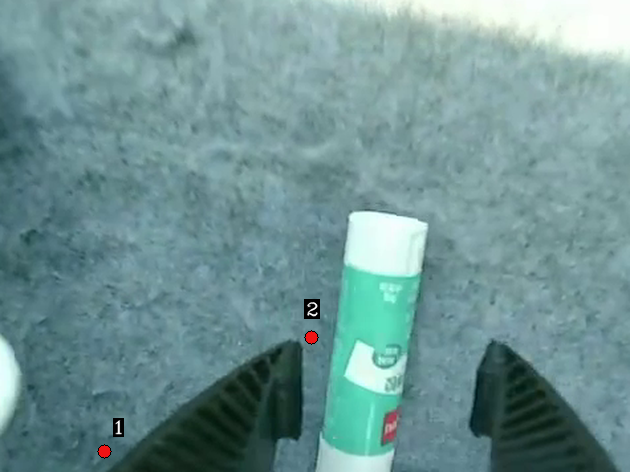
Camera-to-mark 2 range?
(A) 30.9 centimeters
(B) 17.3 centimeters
B
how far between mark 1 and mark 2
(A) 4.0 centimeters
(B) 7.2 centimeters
B
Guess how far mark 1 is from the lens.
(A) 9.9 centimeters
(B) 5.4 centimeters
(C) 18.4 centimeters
C
